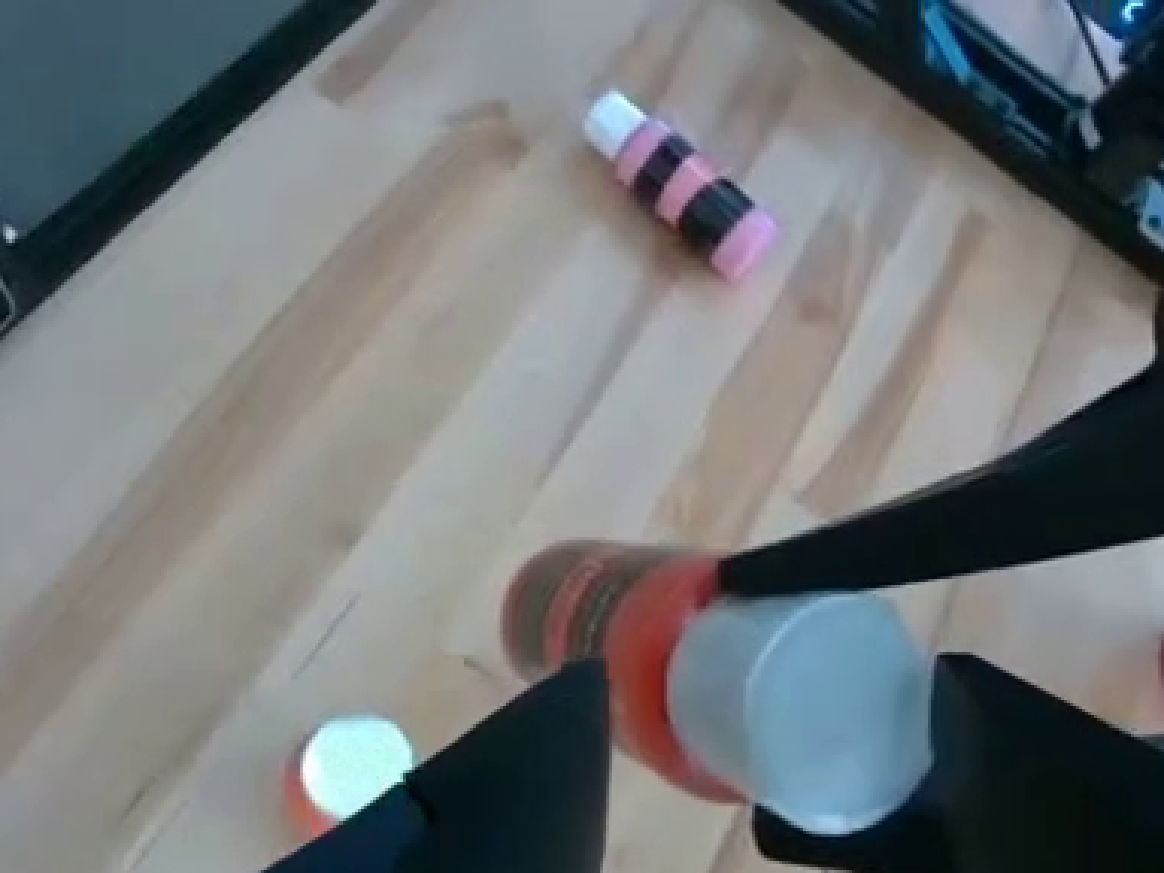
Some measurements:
how long the white-capped red paint bottle at (x=689, y=195) in real life
Give it in inches. Round it. Answer in a sentence.
The maximum extent of the white-capped red paint bottle at (x=689, y=195) is roughly 4 in.

